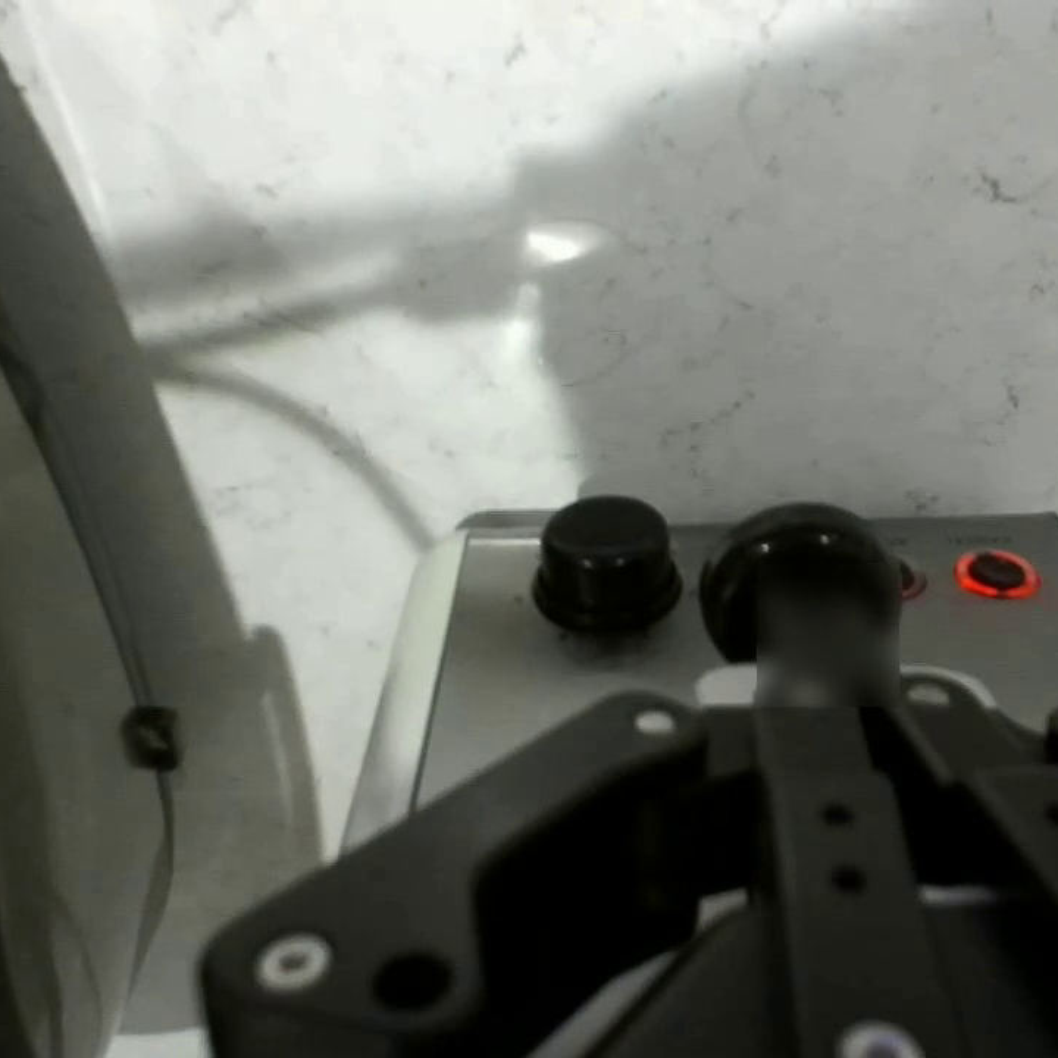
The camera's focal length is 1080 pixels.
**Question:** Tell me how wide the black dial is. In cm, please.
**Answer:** 2.7 centimeters

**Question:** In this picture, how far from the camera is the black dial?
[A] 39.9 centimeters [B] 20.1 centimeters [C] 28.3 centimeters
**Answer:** B

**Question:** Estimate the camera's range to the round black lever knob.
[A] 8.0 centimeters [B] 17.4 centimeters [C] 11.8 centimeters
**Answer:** B

